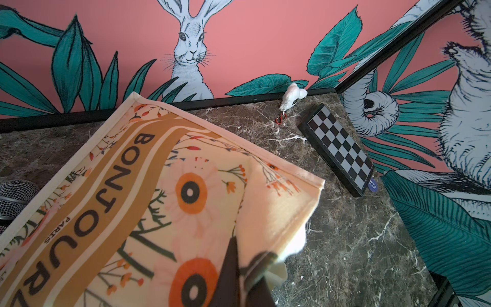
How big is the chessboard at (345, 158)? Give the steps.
Real size ≈ 28.0 cm
Endpoints: (310, 116), (367, 184)
Size in the image = √((367 − 310)² + (184 − 116)²) = 89 px
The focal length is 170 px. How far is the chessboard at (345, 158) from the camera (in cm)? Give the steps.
Depth = focal length × real size / size in the image = 170 × 28.0 / 89 = 53.5 cm
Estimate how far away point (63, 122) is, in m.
0.351
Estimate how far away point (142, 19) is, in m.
0.265
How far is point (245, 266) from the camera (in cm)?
7.2
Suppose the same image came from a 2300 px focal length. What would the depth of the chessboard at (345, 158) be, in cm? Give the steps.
Depth = focal length × real size / size in the image = 2300 × 28.0 / 89 = 723.6 cm
